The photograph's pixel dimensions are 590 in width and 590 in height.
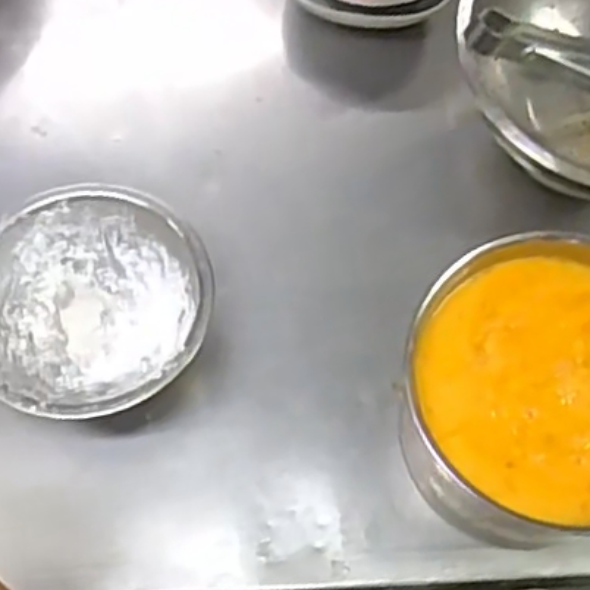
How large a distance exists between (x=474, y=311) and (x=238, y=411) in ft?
0.628

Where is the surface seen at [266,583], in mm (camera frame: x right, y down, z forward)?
(-20, 201, 586)

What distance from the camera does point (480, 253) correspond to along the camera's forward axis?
564 mm

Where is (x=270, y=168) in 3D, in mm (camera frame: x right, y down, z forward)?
(-20, -104, 720)

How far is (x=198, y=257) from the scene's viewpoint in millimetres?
602

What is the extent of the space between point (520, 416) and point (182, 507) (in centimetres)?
24.4

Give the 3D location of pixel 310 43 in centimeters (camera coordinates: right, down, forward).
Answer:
(1.4, -21.5, 76.0)

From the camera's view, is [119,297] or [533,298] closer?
[533,298]

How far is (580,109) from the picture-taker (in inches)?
27.35

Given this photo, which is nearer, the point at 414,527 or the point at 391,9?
the point at 414,527

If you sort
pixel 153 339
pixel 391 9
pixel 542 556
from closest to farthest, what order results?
pixel 542 556 → pixel 153 339 → pixel 391 9

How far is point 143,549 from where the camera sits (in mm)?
589

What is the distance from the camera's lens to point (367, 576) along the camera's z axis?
59.0 centimetres

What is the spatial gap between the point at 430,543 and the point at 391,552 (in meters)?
0.029

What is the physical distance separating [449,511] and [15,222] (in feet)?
1.218

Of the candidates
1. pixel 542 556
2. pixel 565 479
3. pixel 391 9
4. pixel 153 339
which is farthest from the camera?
pixel 391 9

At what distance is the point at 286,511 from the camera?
1.974 feet

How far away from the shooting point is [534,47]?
24.66 inches

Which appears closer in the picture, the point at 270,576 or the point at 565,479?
the point at 565,479

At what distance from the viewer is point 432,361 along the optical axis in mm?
545

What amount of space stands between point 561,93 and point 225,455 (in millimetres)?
386

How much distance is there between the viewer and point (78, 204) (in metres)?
0.646

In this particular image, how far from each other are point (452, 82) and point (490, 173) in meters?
0.099
